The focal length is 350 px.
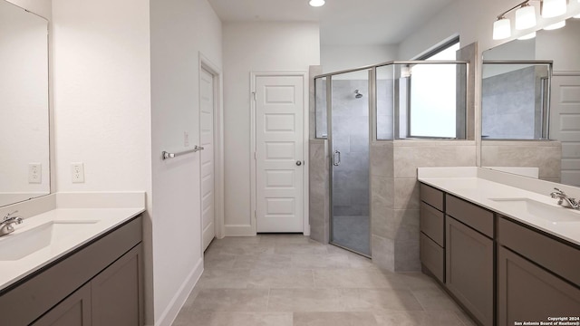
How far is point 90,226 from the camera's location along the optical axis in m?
1.70

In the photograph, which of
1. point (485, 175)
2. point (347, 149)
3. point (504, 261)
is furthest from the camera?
point (347, 149)

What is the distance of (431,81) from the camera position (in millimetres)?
3424

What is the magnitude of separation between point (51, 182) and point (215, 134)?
92.2 inches

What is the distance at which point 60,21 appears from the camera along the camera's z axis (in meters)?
2.03

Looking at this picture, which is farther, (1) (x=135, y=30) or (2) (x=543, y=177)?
(2) (x=543, y=177)

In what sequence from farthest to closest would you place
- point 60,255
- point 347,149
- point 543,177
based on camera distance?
1. point 347,149
2. point 543,177
3. point 60,255

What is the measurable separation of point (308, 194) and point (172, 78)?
248 centimetres

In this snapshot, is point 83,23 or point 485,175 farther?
point 485,175

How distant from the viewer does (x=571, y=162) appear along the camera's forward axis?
216 cm

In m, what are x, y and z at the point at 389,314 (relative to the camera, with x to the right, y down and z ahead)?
(0.72, 1.10, 2.52)

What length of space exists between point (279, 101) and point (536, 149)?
2.80 meters

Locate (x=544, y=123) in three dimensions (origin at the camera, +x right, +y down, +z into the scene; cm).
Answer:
(175, -27, 239)

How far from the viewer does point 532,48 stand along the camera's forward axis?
246cm

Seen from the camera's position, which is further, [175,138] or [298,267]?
[298,267]

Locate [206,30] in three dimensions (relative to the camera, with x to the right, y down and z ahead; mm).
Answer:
(-849, -1344, 3523)

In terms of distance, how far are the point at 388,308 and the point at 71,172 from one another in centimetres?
235

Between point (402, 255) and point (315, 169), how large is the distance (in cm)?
146

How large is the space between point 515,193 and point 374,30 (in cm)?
321

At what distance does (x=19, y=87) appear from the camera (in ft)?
5.81

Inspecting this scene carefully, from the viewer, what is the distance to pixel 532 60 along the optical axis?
2.46 meters

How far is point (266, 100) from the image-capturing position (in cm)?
445

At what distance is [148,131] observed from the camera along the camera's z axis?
205 cm
